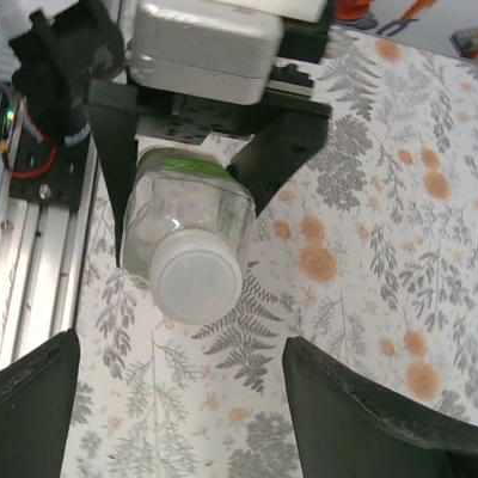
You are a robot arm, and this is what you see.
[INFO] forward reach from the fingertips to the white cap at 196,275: 1.1 in
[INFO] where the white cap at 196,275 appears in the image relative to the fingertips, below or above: above
